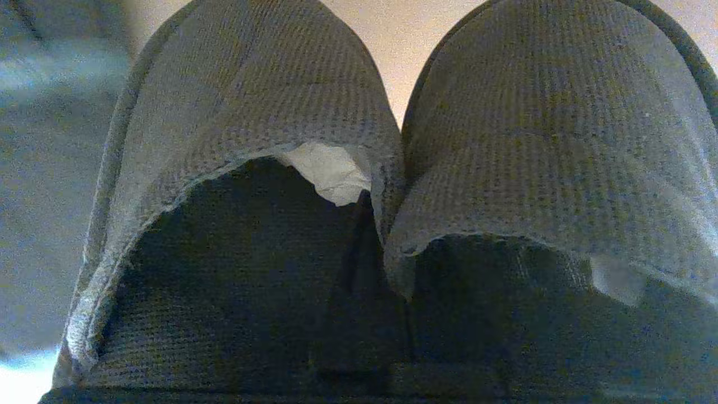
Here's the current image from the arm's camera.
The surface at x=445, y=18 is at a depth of 319 mm.
